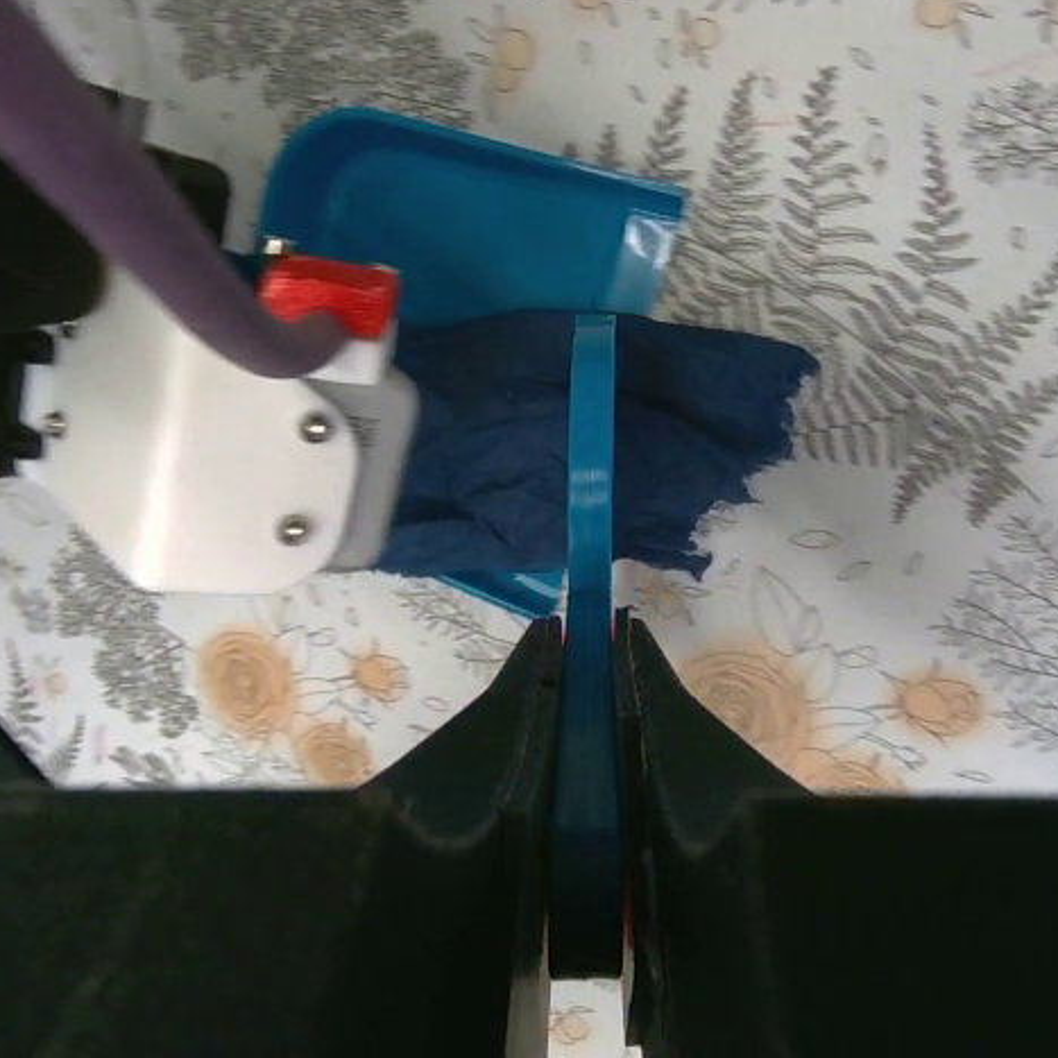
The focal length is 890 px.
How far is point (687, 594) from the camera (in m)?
0.255
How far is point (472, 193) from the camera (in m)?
0.241
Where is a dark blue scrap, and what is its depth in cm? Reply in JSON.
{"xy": [705, 395], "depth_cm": 21.6}
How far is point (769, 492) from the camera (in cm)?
24.2
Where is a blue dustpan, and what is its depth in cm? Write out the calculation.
Pixel: (490, 225)
Opposite edges: (267, 184), (660, 284)
Size in the image = sqrt((660 - 267)^2 + (284 - 184)^2) = 406 px
True size ≈ 11.2 cm
Distance = focal length * true size / size in the image = 890 * 11.2 / 406 = 24.6 cm
